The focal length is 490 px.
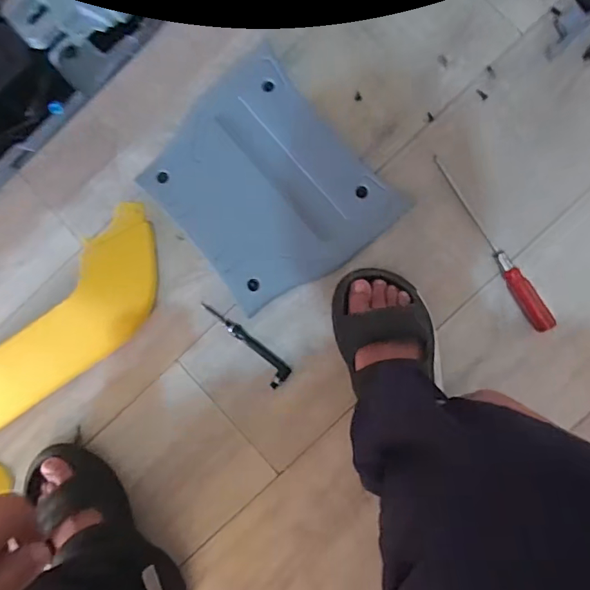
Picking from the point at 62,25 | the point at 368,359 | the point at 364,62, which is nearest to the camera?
the point at 62,25

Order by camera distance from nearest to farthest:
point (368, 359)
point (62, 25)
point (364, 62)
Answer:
point (62, 25) → point (368, 359) → point (364, 62)

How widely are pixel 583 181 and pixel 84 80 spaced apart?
22.84 inches

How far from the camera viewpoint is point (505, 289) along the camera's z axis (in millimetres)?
613

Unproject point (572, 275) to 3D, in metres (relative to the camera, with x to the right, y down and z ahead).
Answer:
(0.345, -0.024, 0.605)

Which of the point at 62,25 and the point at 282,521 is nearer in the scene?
the point at 62,25

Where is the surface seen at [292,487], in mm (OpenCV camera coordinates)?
(-3, 247, 625)

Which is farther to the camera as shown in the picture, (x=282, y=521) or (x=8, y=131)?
(x=282, y=521)

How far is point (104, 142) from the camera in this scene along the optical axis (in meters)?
0.643

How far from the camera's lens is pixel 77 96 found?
1.364 ft

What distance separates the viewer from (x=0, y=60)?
1.331ft

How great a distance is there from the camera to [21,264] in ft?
2.192

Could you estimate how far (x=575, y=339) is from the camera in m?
0.603

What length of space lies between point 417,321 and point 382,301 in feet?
0.164

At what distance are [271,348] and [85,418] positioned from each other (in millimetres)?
263

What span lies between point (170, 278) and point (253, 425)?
22.0 centimetres

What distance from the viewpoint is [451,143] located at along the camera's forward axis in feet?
2.044

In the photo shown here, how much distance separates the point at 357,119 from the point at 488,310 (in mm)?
296

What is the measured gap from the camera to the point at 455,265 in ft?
2.036

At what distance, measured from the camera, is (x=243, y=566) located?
63.5 cm

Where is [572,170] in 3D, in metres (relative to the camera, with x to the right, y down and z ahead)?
(0.353, -0.158, 0.621)

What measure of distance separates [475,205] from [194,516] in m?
0.544

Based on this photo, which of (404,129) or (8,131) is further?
(404,129)
